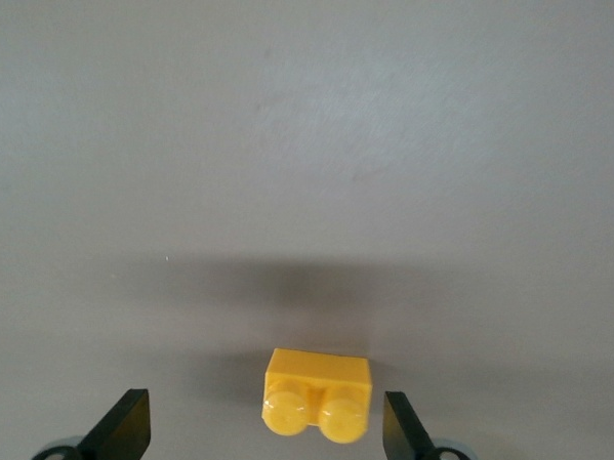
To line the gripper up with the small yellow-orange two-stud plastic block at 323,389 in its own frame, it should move 2.7 cm right and 2.3 cm down.
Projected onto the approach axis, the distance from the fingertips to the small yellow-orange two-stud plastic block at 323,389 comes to 6.1 cm.
